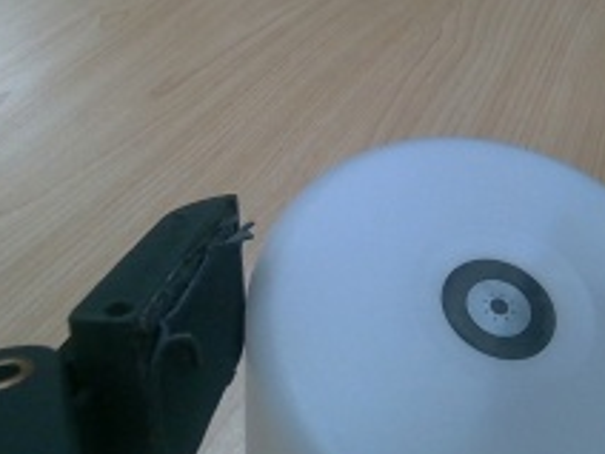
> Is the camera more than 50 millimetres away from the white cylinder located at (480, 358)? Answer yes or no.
Yes
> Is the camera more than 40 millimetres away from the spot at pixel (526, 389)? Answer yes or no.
Yes
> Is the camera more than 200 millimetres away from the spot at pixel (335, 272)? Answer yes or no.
No
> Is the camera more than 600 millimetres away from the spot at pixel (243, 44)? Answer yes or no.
No
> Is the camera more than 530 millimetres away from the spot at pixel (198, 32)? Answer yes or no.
No
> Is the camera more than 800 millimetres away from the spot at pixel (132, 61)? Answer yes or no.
No
